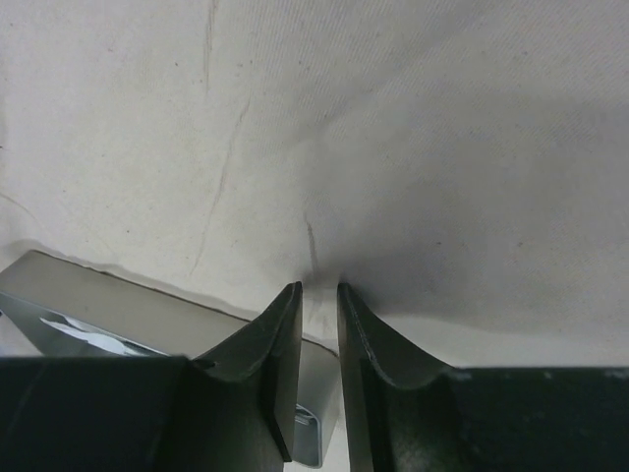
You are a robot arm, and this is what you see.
- Please report the distance between the lens and point <126, 88>. (Unit: cm)
= 11.4
- Which of these is closer to the viewer: point <517, 142> or point <547, 285>?
= point <517, 142>
- From this vantage point, how far off is point <91, 209>? (Unit: cm)
= 16.8
- Point <327, 403> is how far from the camera? (Unit: cm)
= 17.0
- Of point <14, 252> and point <144, 251>, is the latter farther from the camera?
= no
